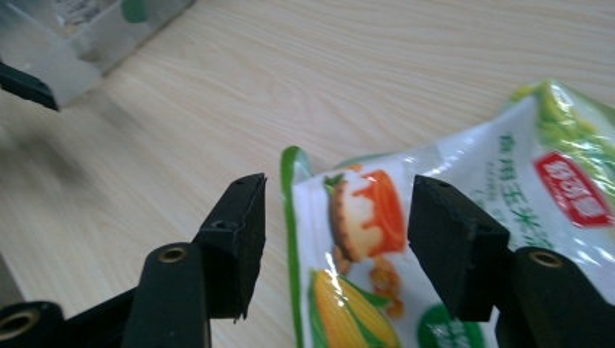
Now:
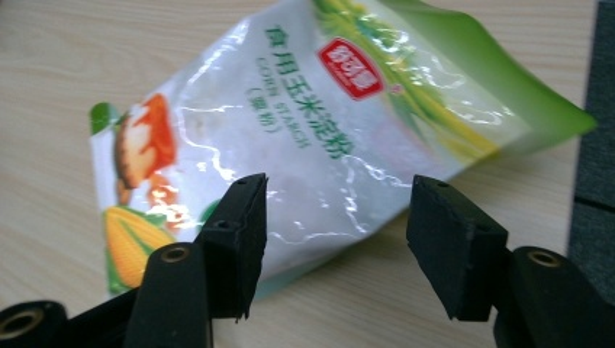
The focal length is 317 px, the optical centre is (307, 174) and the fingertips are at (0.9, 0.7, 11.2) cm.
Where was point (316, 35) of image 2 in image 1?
[535, 144]
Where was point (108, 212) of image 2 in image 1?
[320, 273]
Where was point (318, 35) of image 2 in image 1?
[536, 144]
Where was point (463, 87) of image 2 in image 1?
out of view
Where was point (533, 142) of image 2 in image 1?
out of view
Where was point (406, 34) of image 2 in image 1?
out of view
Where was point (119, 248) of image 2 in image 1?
[332, 315]
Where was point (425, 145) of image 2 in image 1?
out of view
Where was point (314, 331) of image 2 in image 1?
out of view
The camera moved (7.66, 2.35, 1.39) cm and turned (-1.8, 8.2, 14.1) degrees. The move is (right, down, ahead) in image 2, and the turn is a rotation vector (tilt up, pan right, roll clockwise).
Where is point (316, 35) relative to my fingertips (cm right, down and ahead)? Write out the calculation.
Match in image 1: (535, 144)
Lens distortion: small
With the camera's turn undone = (535, 144) rotated by (1.8, -8.2, -14.1) degrees = (460, 92)
Shift in x = 460 - 316 = 144 px
Pixels from centre = 460 - 307 = 153 px
Depth = (focal length * move right - pixels from centre * move ahead) / shift = (317 * 7.66 - 153 * 1.39) / 144 = (2428.22 - 212.67) / 144 = 2215.55 / 144 = 15.4 cm
Right of the camera = (x - centre x) * depth / focal length = (316 - 307) * 15.4 / 317 = 0.4 cm
Down from the camera = (y - centre y) * depth / focal length = (35 - 174) * 15.4 / 317 = -6.8 cm
Offset = (right, down, depth) - fingertips = (0.4, -6.8, 15.4) - (0.9, 0.7, 11.2) = (-0.5, -7.5, 4.2) cm
If I closed now, would that point be between the fingertips? no
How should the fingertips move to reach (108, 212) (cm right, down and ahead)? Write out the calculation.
Match in image 1: (320, 273)
Lens distortion: small
With the camera's turn undone = (320, 273) rotated by (1.8, -8.2, -14.1) degrees = (297, 262)
Shift in x = 297 - 108 = 189 px
Pixels from centre = 297 - 307 = -10 px
Depth = (focal length * move right - pixels from centre * move ahead) / shift = (317 * 7.66 - (-10) * 1.39) / 189 = (2428.22 - (-13.9)) / 189 = 2442.12 / 189 = 12.9 cm
Right of the camera = (x - centre x) * depth / focal length = (108 - 307) * 12.9 / 317 = -8.1 cm
Down from the camera = (y - centre y) * depth / focal length = (212 - 174) * 12.9 / 317 = 1.5 cm
Offset = (right, down, depth) - fingertips = (-8.1, 1.5, 12.9) - (0.9, 0.7, 11.2) = (-9.0, 0.8, 1.7) cm
If I closed now, would that point be between the fingertips? no
